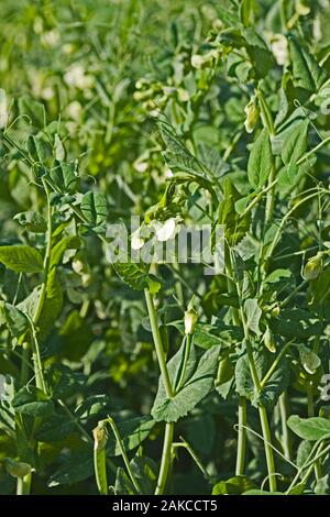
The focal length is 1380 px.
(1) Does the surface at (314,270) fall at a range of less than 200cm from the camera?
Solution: yes
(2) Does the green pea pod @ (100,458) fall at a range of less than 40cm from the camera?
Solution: no
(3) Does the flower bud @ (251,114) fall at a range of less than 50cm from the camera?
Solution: no
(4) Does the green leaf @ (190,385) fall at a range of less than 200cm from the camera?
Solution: yes
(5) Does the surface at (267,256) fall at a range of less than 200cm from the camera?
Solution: yes
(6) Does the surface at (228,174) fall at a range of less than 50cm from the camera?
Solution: no
